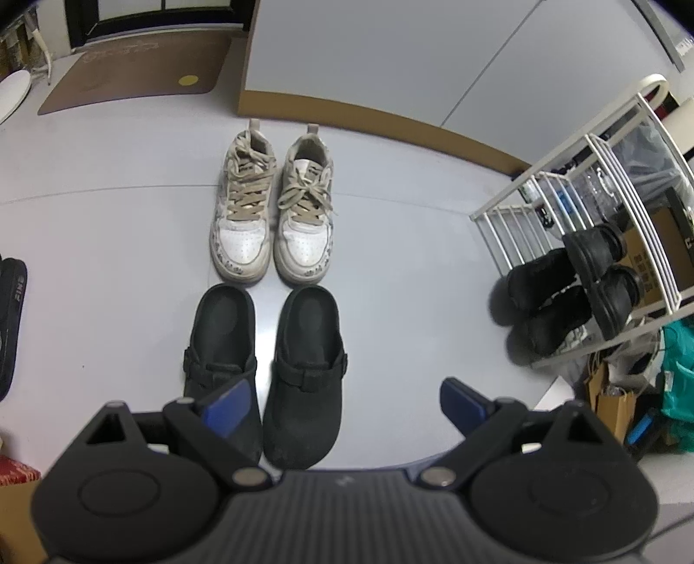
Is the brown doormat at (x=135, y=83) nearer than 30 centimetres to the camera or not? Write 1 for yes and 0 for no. 0
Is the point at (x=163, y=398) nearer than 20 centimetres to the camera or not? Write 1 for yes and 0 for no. 0
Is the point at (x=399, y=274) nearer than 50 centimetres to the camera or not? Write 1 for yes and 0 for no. 0
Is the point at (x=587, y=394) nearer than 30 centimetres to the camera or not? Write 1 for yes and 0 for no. 0
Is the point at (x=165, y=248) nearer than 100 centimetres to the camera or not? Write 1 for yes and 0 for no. 1
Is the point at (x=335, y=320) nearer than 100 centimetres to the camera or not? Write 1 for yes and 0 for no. 1
